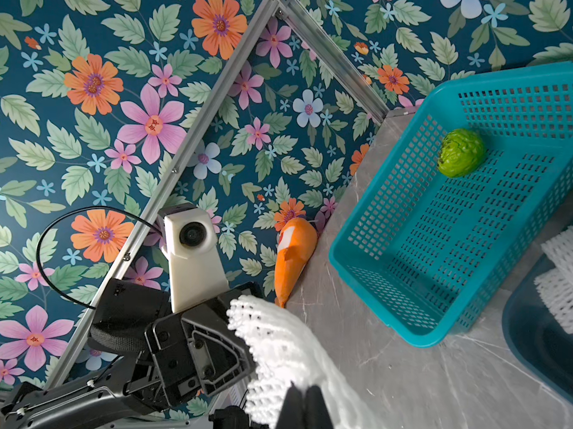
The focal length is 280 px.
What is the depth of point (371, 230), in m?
0.531
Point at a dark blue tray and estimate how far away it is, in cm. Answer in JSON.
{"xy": [551, 351], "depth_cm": 30.2}
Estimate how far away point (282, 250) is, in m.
0.716
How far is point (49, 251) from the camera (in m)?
0.588
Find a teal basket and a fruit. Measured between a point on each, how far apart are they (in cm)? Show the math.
Teal basket: pixel (434, 235), depth ≈ 48.8 cm
Fruit: pixel (462, 152), depth ≈ 44.8 cm
Gap in the image plane ≈ 12.6 cm
Depth gap = 48.8 − 44.8 = 4.0 cm
Distance = √(gap in the image plane² + depth gap²) = √(12.6² + 4.0²) = 13.2 cm
